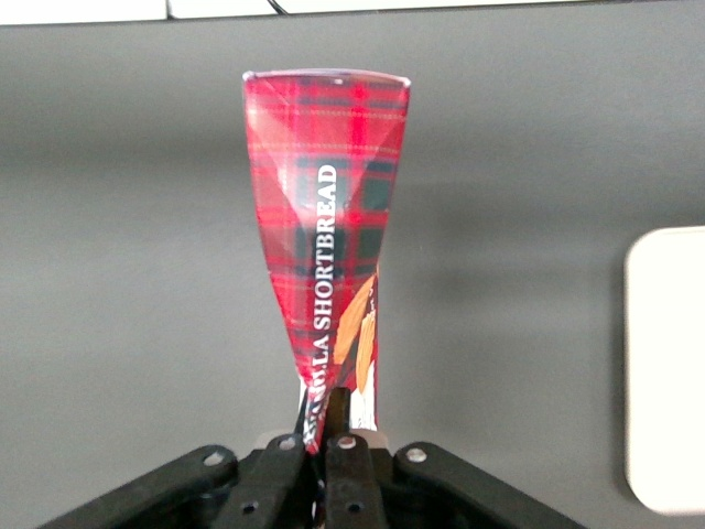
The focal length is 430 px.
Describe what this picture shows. A black gripper holds a red tartan shortbread package upright above a plain grey surface, with part of a pale rounded object at the right edge.
Please determine whether the point @ (x=327, y=231) is closer to the camera than point (x=484, y=301). Yes.
Checking: how far is the point @ (x=666, y=369) from my camera right now in centimetres? Number only. 39.3
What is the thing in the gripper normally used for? It is packaging used to hold shortbread for eating.
Find the distance between point (x=29, y=67) and the camera. [centimetres] Number only. 38.2
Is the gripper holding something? Yes, the gripper is holding something between its fingers.
